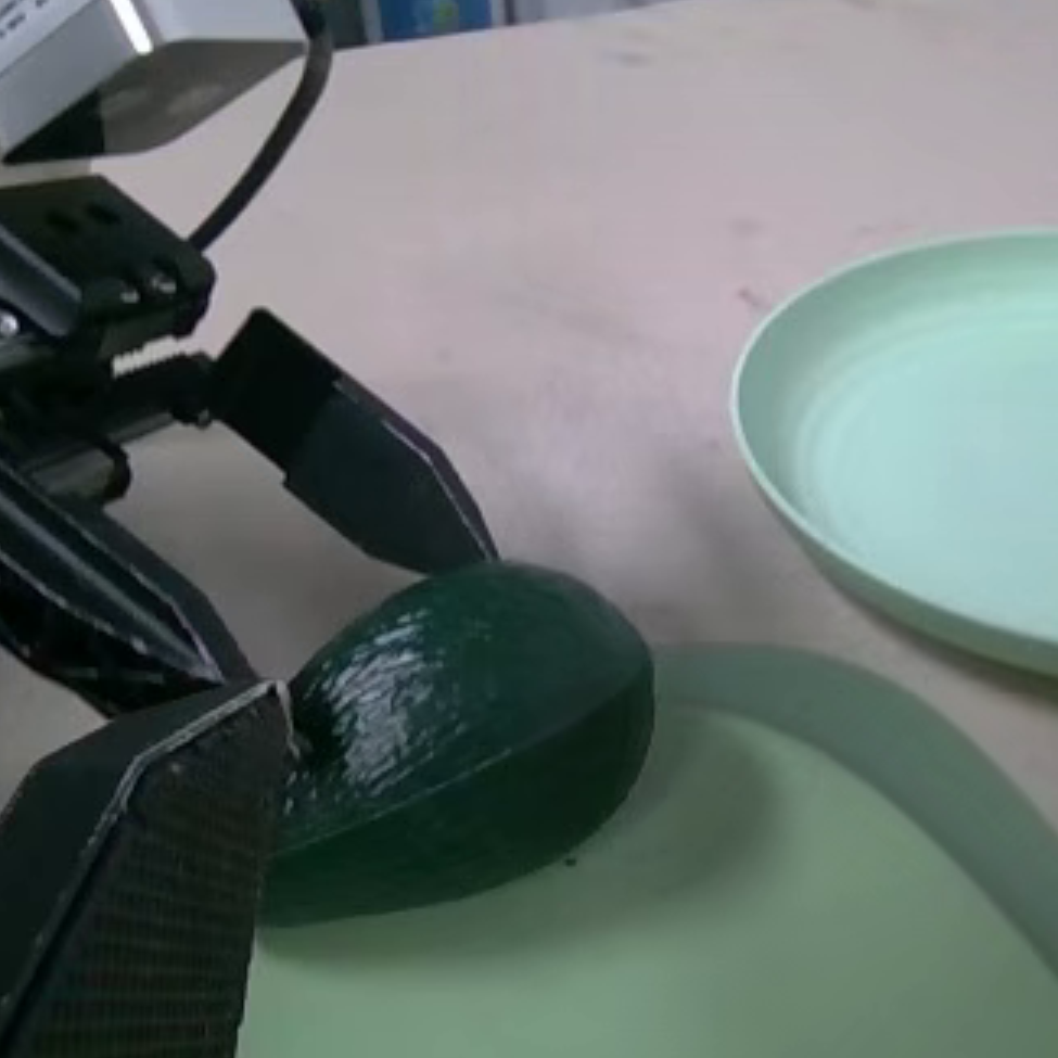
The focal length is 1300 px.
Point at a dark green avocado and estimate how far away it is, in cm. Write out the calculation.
Location: (473, 721)
Opposite edges: (430, 581), (472, 894)
Size in the image = √((472 − 430)² + (894 − 581)²) = 316 px
Actual size ≈ 5.5 cm
Distance from the camera = focal length × actual size ÷ size in the image = 1300 × 5.5 ÷ 316 = 22.6 cm
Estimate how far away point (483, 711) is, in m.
0.21
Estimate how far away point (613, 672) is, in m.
0.22
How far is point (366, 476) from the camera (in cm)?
27.2
